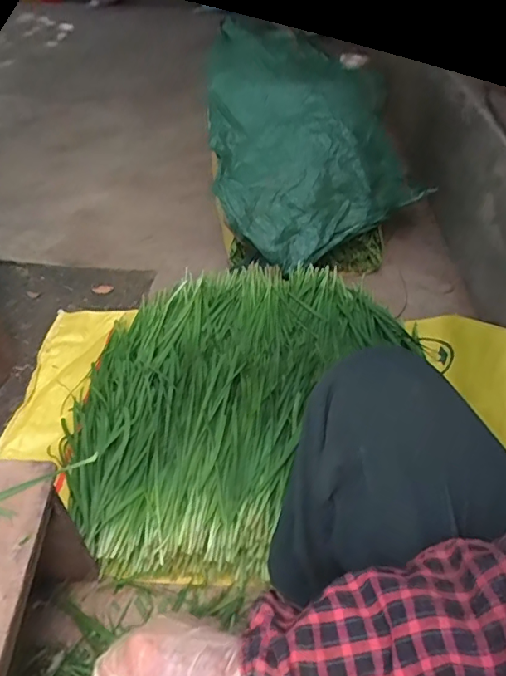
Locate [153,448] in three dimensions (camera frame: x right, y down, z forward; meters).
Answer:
(-0.158, 0.173, 0.833)

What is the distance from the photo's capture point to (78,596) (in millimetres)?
748

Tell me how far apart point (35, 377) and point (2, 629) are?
648 mm

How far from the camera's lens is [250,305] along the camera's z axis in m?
1.002

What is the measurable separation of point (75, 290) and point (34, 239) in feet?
0.647

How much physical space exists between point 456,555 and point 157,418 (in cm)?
58.3

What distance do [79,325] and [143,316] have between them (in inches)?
7.03

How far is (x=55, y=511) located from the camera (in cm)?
61.9

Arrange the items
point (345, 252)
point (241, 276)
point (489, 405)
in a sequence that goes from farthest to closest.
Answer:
point (345, 252) > point (241, 276) > point (489, 405)

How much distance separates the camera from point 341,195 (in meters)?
1.154

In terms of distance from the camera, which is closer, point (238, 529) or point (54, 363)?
point (238, 529)

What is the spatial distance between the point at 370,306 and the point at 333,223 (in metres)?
0.243

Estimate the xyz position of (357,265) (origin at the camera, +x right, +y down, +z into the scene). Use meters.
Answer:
(0.257, -0.179, 1.303)

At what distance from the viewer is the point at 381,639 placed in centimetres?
32.7

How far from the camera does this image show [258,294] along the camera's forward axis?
1015 mm

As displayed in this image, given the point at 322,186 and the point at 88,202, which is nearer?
the point at 322,186

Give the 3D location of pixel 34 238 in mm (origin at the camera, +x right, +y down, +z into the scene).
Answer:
(-555, -252, 1341)

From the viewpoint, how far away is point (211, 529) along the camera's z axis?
29.16 inches

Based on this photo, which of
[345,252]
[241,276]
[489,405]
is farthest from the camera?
[345,252]

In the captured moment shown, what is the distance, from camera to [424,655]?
31.0 centimetres

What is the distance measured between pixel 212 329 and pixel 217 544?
390 mm

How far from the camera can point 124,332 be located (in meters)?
1.095

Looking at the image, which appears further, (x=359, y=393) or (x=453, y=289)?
(x=453, y=289)
